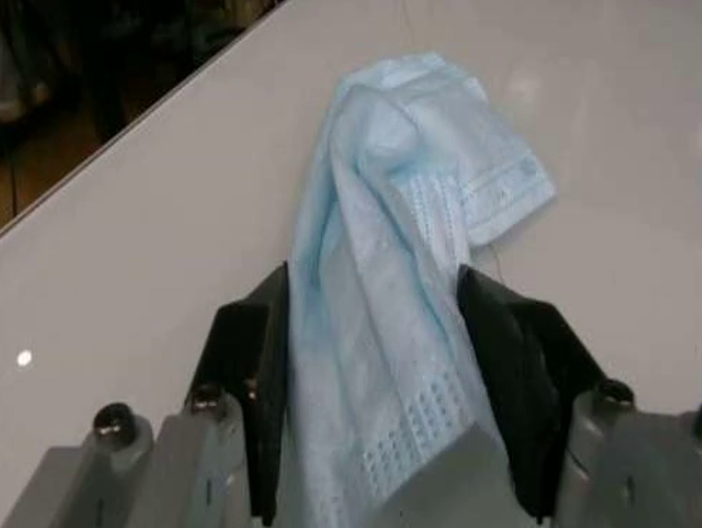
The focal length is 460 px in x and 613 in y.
How far back from the lens is the surface at x=548, y=263, in mm? A rough figure will do. Answer: 143 millimeters.
Depth order question: does the surface at x=36, y=250 come after the surface at x=397, y=12 going away from the camera? Answer yes or no. Answer: No.
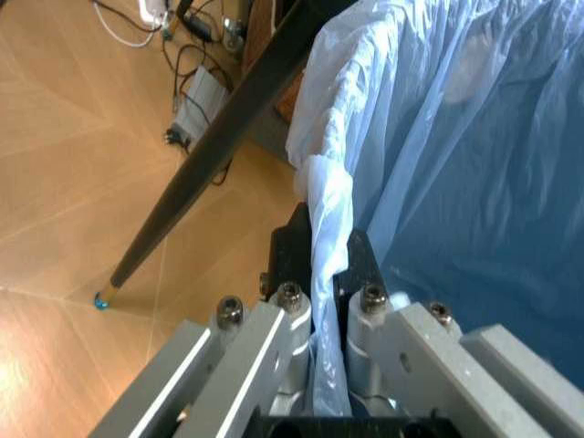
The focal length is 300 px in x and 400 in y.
How far back from the lens is the black table leg @ x=210, y=151, in mm? A rough figure will do. Answer: 419 millimeters.
Depth order question: does the surface at x=64, y=101 come after the surface at x=155, y=31 going away from the camera? Answer yes or no. Answer: No.
